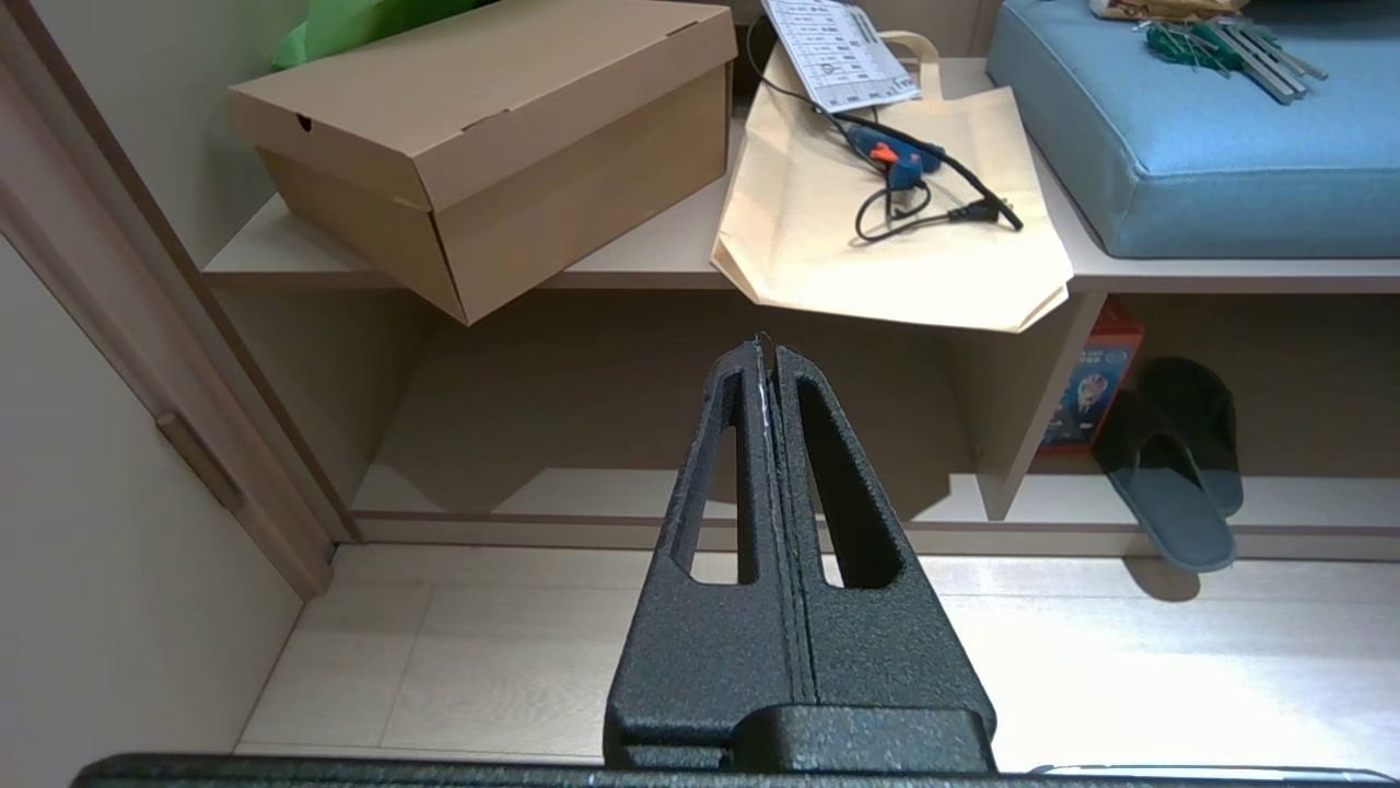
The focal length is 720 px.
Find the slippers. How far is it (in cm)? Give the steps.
Location: (1176, 487)
Edge pixels: (1111, 411), (1221, 569)
Size in the image = sqrt((1221 - 1111)^2 + (569 - 411)^2) = 193 px
True size ≈ 21.9 cm
Distance from the camera = focal length * true size / size in the image = 720 * 21.9 / 193 = 81.7 cm
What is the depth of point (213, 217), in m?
0.663
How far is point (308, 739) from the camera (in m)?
0.767
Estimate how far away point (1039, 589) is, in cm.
87.4
